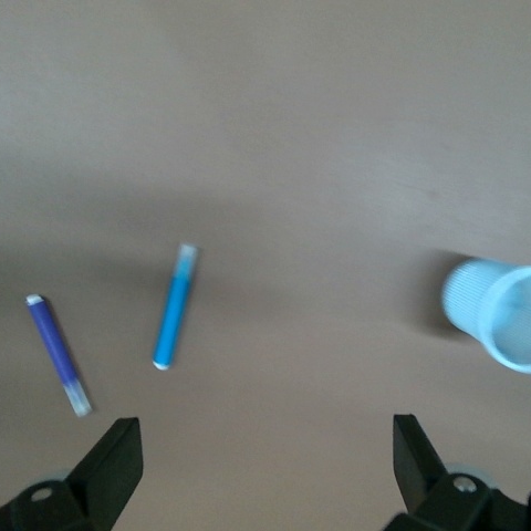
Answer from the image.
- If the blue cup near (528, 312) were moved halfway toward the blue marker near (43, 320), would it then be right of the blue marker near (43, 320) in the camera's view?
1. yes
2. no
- 1
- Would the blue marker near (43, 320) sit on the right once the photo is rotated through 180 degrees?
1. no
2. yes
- 2
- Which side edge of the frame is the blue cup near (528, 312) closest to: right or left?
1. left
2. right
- 2
